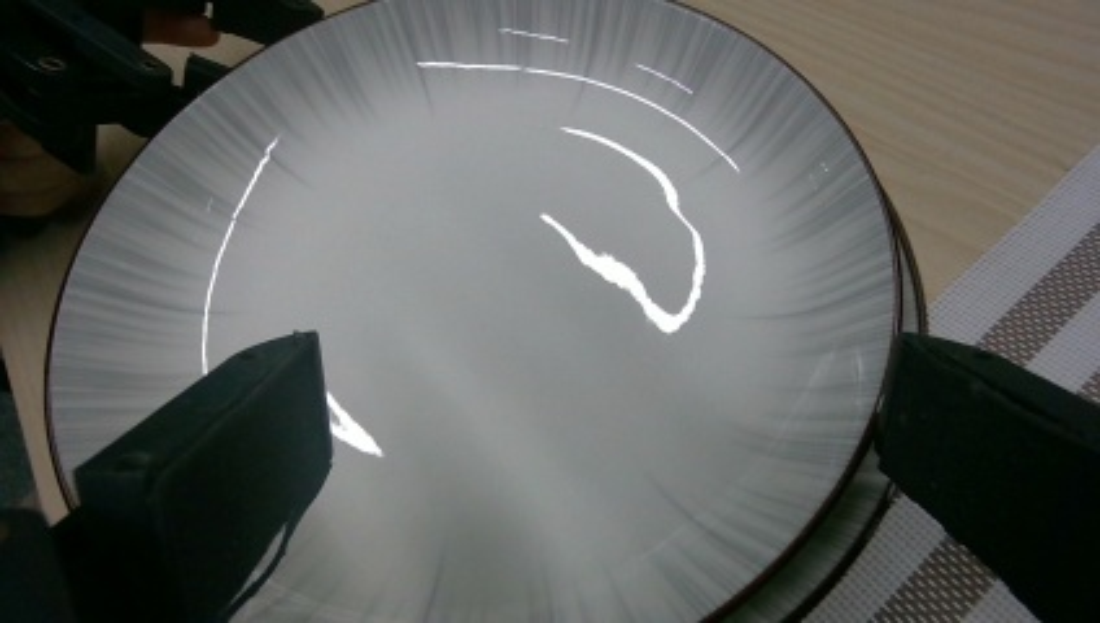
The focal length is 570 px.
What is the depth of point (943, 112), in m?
0.19
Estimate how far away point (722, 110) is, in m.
0.17
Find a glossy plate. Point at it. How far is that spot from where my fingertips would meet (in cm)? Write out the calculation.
Where the fingertips would meet: pixel (593, 344), depth ≈ 11.2 cm
Glossy plate: pixel (543, 193), depth ≈ 18.1 cm
Ahead = object depth − fingertip depth = 18.1 − 11.2 = 6.9 cm
Right of the fingertips ≈ -1.1 cm
Down from the fingertips ≈ -4.4 cm
Straight-line distance = √(ahead² + right² + down²) = √(6.9² + (-1.1)² + (-4.4)²) = 8.3 cm
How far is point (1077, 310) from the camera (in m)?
0.15
